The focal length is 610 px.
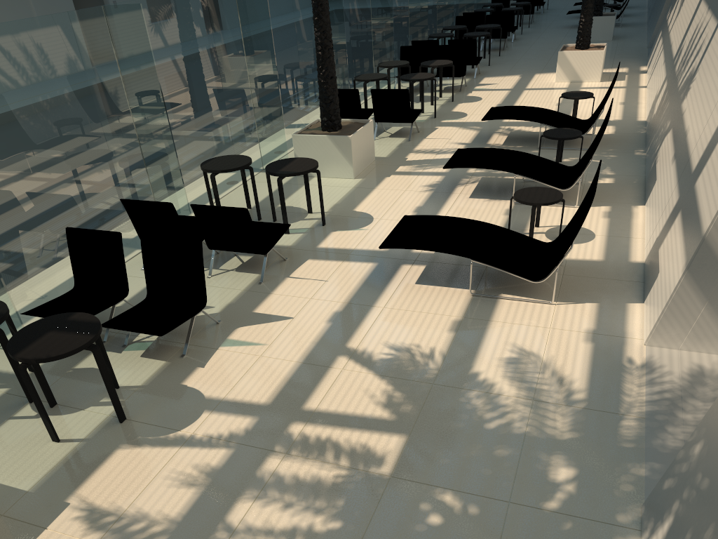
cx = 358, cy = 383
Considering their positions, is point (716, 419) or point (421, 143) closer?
point (716, 419)

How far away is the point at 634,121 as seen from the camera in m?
11.2

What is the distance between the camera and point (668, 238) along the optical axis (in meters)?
5.87

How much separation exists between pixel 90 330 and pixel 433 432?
2.74m

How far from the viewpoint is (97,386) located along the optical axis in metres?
5.44

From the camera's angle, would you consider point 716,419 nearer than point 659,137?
Yes

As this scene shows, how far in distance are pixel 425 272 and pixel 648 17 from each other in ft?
67.2

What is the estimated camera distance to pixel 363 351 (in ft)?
18.4

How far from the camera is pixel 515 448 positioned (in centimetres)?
444

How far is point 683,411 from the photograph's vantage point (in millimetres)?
4632

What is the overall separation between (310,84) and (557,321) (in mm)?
7979

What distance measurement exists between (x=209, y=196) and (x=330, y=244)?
212 centimetres

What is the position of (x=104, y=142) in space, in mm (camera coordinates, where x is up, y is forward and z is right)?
(2746, 6966, -2904)

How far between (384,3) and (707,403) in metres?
12.3

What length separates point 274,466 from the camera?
14.6 ft

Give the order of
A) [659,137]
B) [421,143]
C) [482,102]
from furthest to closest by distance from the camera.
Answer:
[482,102]
[421,143]
[659,137]

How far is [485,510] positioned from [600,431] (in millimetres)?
1191

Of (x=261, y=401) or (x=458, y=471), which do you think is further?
(x=261, y=401)

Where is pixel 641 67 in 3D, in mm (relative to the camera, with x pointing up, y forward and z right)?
(7781, 15050, 6948)

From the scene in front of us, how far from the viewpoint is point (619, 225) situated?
7476mm

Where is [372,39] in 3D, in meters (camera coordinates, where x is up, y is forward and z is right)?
(7.77, 13.83, 0.31)

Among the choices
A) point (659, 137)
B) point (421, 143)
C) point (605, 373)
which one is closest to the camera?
point (605, 373)

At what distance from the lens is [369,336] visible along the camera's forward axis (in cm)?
580
